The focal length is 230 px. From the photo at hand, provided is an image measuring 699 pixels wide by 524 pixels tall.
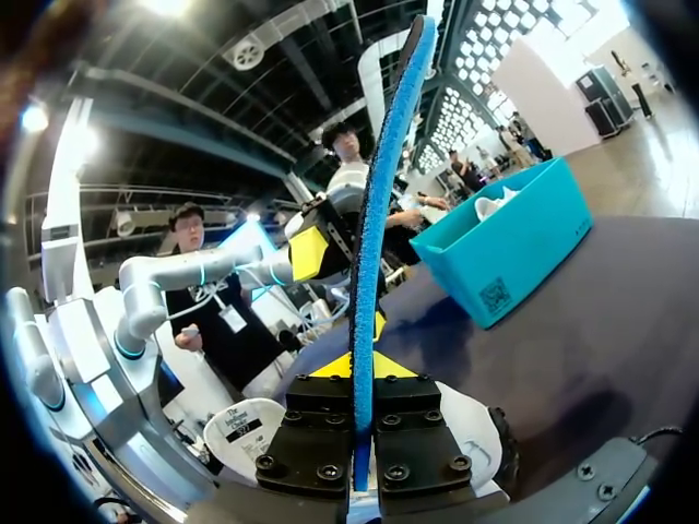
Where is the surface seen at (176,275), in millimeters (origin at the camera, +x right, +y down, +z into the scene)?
(-545, 21, 501)

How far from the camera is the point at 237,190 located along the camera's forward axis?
5.764 metres

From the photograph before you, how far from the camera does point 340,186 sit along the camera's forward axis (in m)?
0.328

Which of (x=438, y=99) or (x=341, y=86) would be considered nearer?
(x=341, y=86)

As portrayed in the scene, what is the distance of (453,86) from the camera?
17.506 feet

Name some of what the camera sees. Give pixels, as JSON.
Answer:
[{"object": "insole", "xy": [384, 207]}]

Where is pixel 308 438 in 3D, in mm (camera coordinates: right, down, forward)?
(-18, 55, 58)

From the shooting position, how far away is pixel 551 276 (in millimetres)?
275

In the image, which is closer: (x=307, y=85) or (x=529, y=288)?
(x=529, y=288)

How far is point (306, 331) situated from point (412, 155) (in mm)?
6429

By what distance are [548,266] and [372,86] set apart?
613.3 centimetres

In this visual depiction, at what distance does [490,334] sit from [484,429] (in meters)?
0.218

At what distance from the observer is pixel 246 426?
0.133m

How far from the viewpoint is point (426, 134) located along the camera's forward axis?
6.805m

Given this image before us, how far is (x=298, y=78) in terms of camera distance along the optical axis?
3.632m

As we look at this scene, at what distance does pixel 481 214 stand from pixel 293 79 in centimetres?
538.0

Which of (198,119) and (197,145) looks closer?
(198,119)

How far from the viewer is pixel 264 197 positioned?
6.549m
